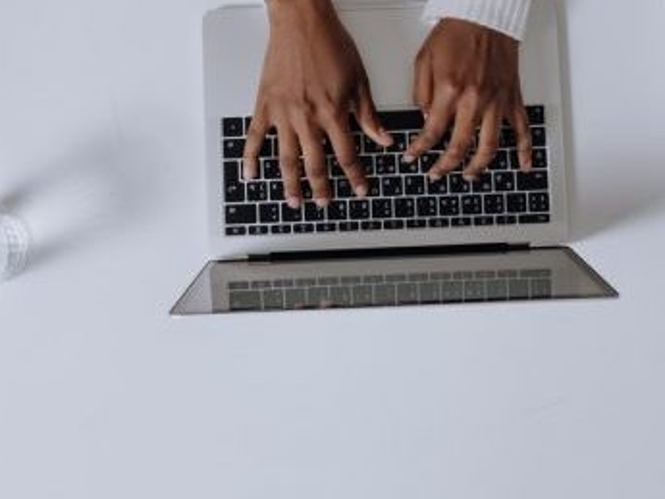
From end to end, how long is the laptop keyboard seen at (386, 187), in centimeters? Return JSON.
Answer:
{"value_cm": 26.8}
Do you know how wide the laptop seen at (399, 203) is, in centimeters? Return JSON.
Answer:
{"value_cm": 29.3}
